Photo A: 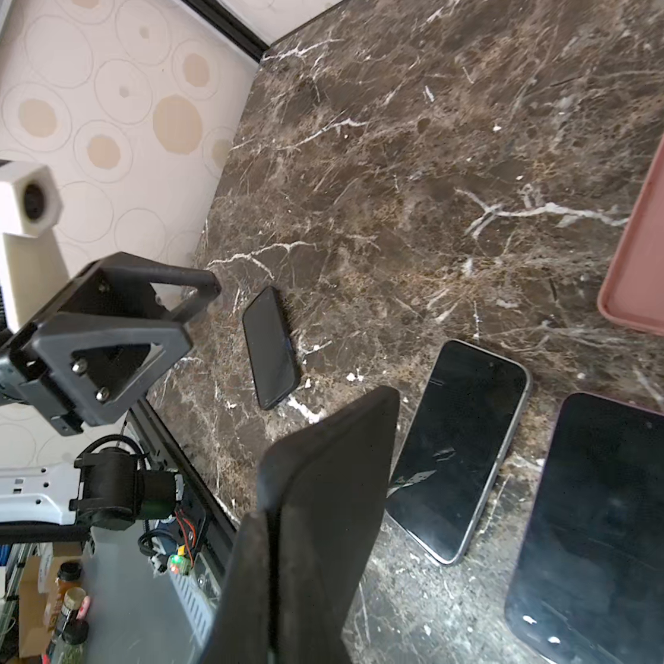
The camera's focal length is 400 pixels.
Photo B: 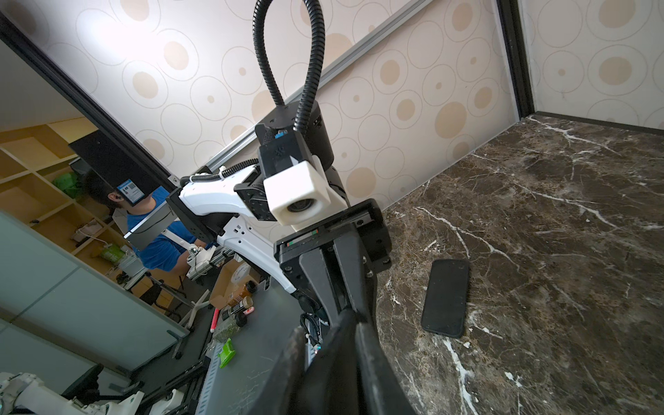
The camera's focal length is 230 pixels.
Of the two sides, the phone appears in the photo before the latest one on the right.
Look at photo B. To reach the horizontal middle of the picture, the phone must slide left.
